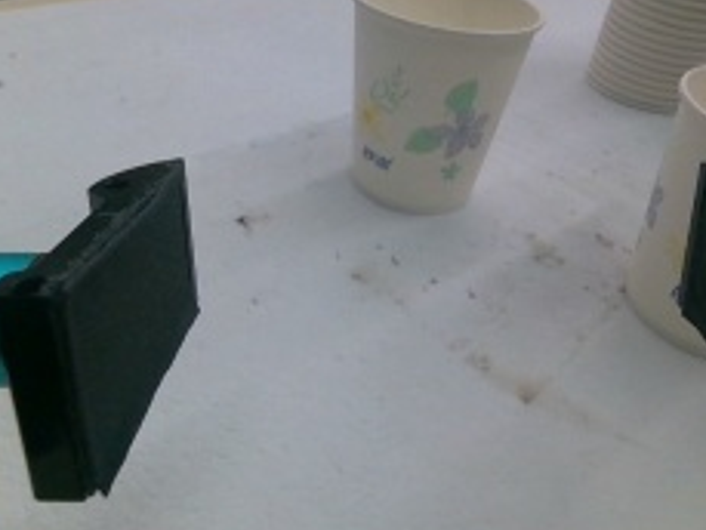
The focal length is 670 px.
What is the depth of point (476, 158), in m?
0.268
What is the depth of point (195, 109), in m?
0.321
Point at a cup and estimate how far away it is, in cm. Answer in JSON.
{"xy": [420, 32], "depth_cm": 22.5}
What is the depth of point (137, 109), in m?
0.313
